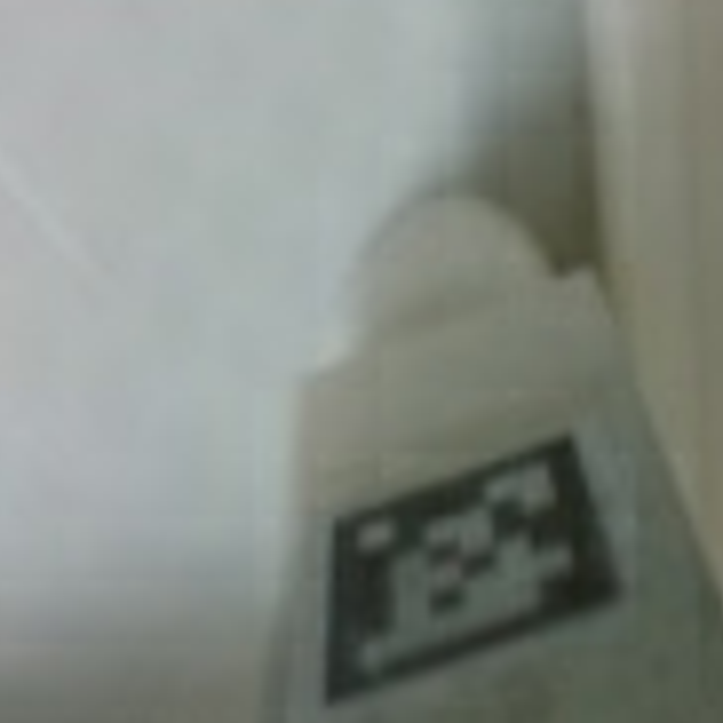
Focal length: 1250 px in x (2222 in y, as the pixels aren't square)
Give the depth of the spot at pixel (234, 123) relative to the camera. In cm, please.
14.7
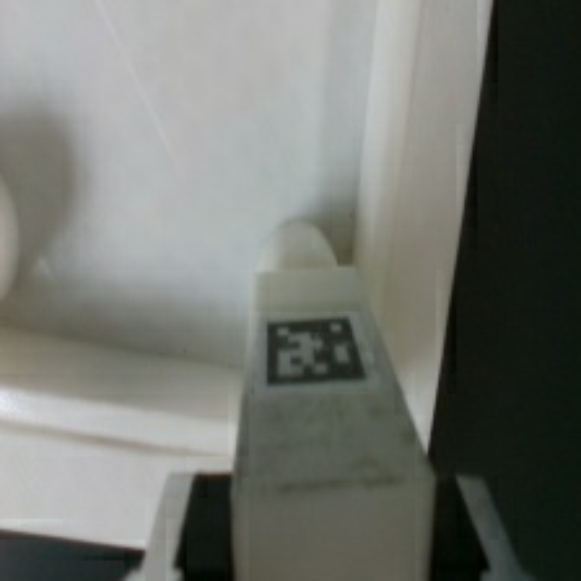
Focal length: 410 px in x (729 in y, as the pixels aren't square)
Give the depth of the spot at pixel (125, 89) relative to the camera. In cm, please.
13.7
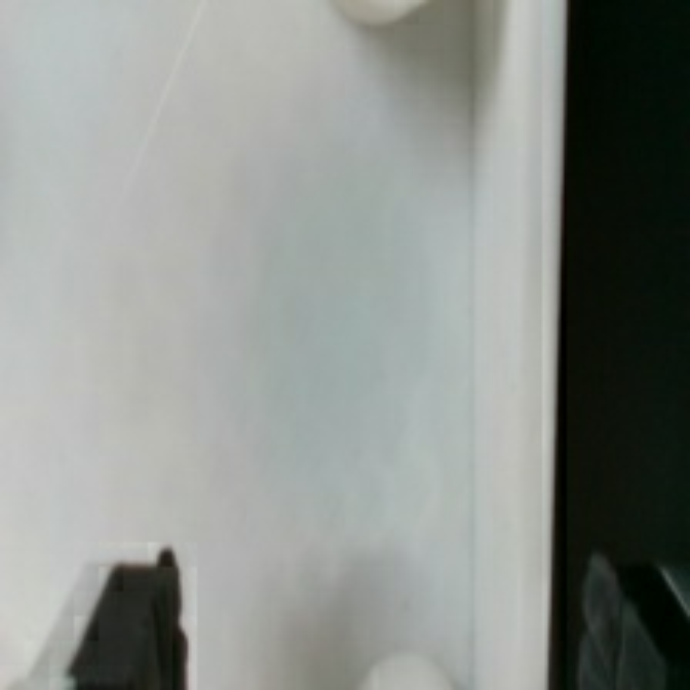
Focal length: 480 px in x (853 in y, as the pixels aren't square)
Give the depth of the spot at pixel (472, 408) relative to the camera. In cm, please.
11.5
